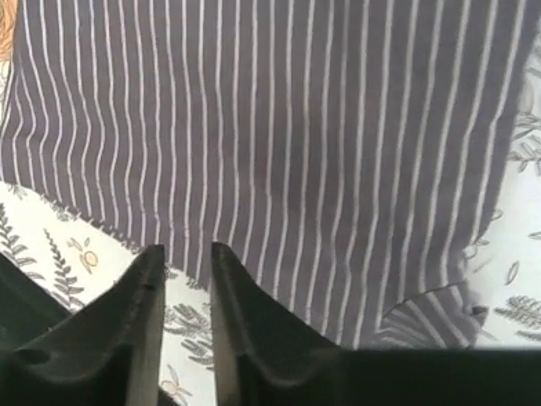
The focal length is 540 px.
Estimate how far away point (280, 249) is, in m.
0.21
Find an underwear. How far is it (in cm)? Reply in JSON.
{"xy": [287, 57], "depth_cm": 18.2}
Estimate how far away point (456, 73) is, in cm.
16.1
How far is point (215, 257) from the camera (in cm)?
13.1
